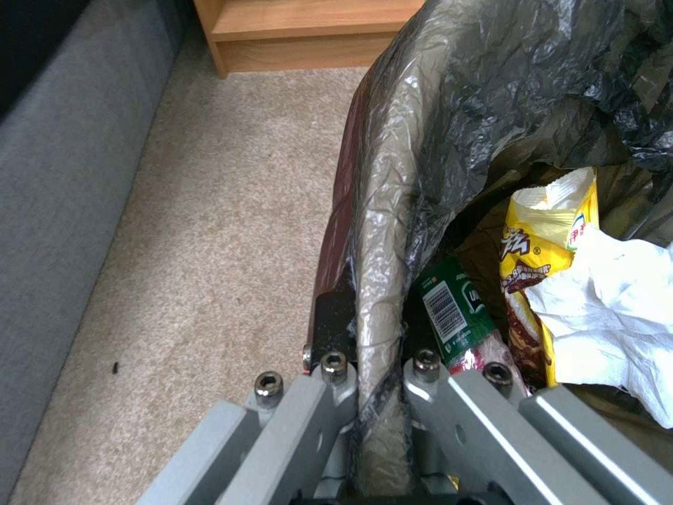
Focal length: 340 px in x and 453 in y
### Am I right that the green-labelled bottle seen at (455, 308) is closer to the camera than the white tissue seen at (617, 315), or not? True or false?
false

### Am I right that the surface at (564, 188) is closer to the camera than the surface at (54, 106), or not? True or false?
true

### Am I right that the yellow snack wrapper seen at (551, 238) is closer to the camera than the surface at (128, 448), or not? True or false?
true

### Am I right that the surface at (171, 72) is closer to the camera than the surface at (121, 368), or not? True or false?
false

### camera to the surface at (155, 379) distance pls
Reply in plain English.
Close to 422 millimeters.

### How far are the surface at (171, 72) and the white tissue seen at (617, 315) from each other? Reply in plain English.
Roughly 763 millimeters.

